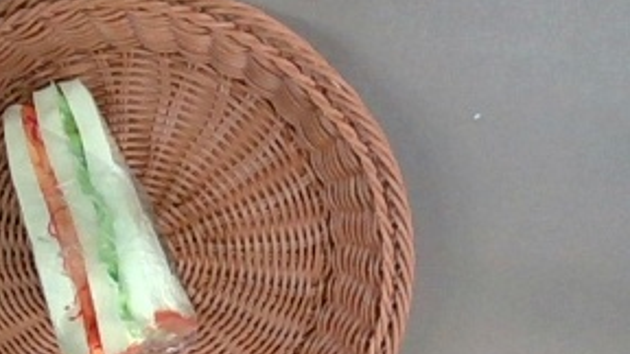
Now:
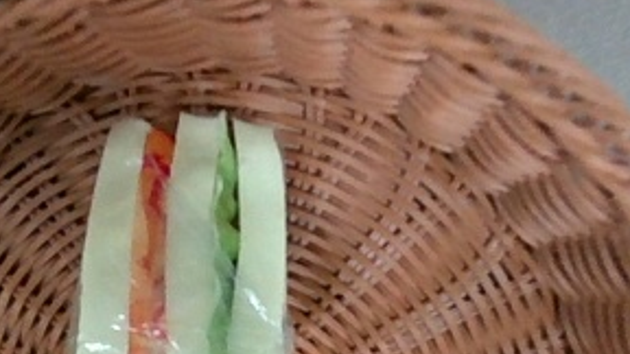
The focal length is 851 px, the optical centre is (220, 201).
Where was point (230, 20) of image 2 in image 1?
[30, 36]
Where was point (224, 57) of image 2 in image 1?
[43, 56]
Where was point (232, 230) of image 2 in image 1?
[76, 134]
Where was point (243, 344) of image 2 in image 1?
[98, 179]
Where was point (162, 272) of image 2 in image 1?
[49, 165]
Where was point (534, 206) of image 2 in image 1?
[221, 58]
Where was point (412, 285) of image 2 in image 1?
[193, 127]
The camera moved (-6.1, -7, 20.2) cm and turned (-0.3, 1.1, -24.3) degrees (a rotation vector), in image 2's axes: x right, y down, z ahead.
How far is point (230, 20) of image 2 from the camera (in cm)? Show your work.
Match in image 1: (30, 36)
Lens distortion: small
Corrected for the turn = (30, 36) rotated by (0.3, -1.1, 24.3) degrees = (99, -36)
Shift in x = 99 - 230 = -131 px
Pixels from centre = 99 - 220 = -121 px
Depth = (focal length * move right - pixels from centre * move ahead) / shift = (851 * (-6.1) - (-121) * 20.2) / (-131) = (-5191.1 - (-2444.2)) / (-131) = -2746.9 / (-131) = 21.0 cm
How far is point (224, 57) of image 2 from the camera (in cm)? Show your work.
Match in image 1: (43, 56)
Lens distortion: small
Corrected for the turn = (43, 56) rotated by (0.3, -1.1, 24.3) degrees = (103, -13)
Shift in x = 103 - 224 = -121 px
Pixels from centre = 103 - 220 = -117 px
Depth = (focal length * move right - pixels from centre * move ahead) / shift = (851 * (-6.1) - (-117) * 20.2) / (-121) = (-5191.1 - (-2363.4)) / (-121) = -2827.7 / (-121) = 23.4 cm
